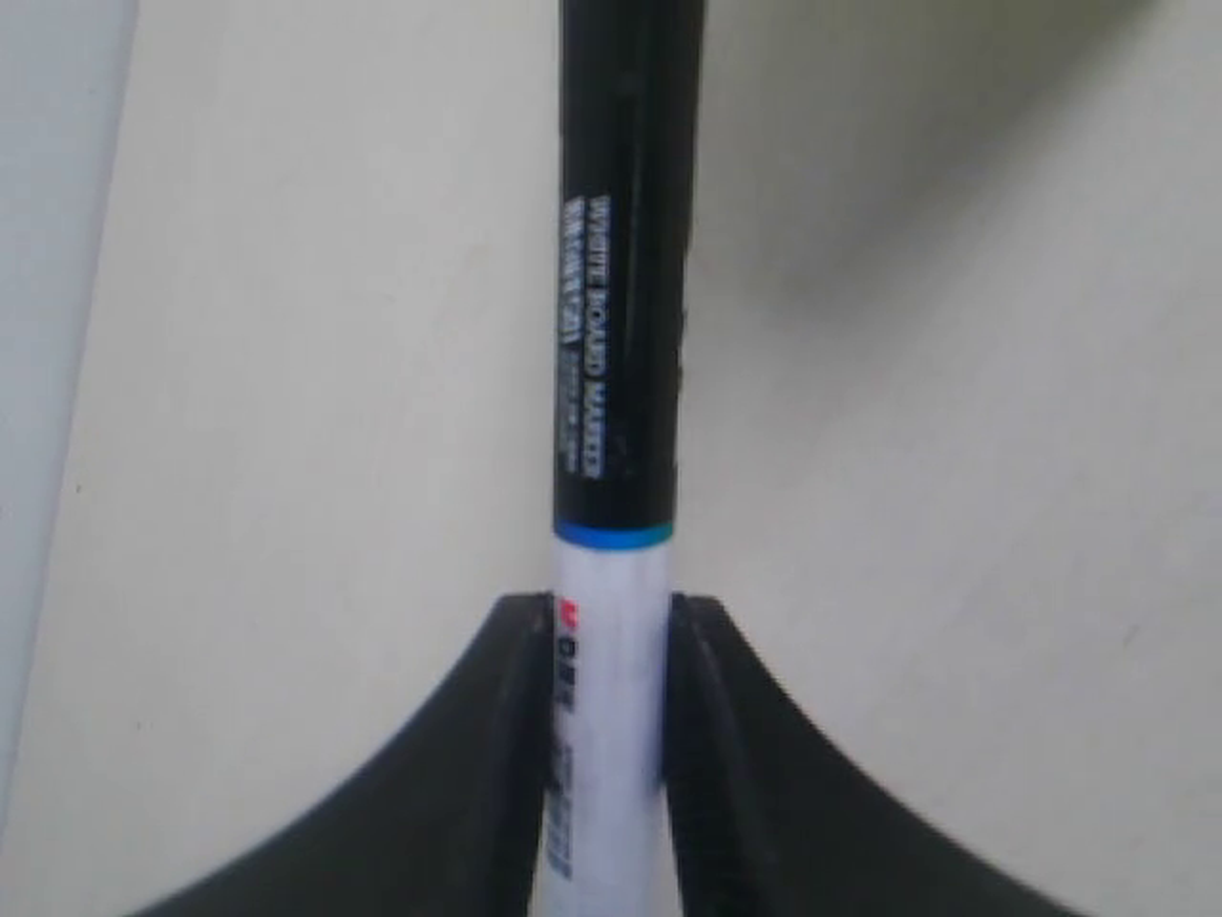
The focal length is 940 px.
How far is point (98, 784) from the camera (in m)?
0.35
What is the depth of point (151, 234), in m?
0.28
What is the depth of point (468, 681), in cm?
9.3
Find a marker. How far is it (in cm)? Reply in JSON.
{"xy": [631, 52], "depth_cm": 8.6}
